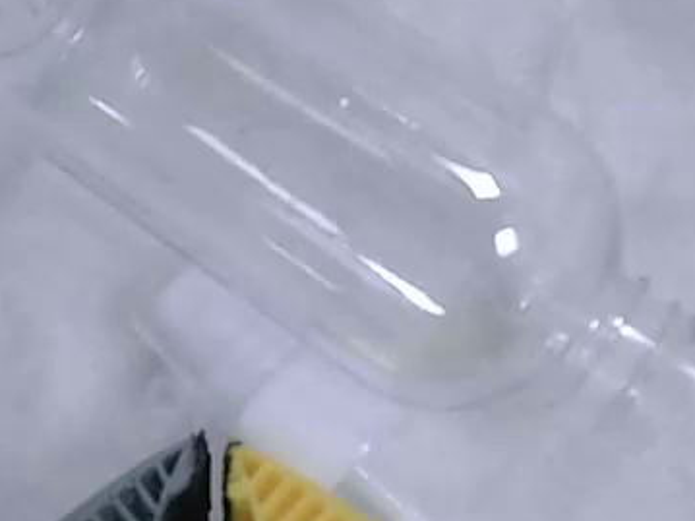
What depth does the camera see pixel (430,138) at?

141mm

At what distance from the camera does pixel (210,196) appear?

147mm

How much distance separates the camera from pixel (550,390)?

132mm

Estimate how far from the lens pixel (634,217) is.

134mm

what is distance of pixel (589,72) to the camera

138mm

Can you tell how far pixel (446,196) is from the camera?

140mm

